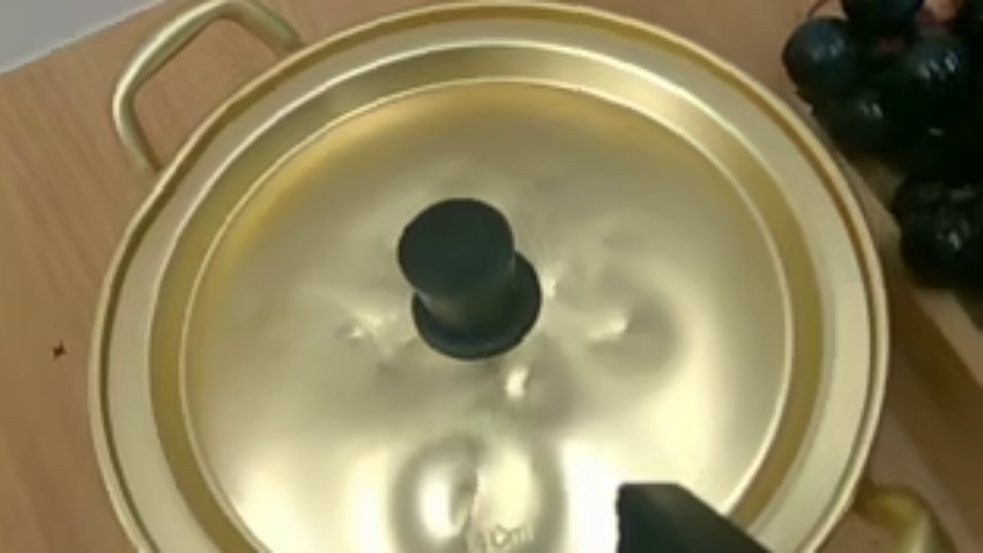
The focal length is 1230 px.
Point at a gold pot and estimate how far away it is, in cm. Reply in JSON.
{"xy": [491, 353], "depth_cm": 25.5}
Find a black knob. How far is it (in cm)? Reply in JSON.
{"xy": [472, 271], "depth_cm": 24.2}
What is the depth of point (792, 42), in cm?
31.5
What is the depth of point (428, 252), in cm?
24.6
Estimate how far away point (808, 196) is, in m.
0.266
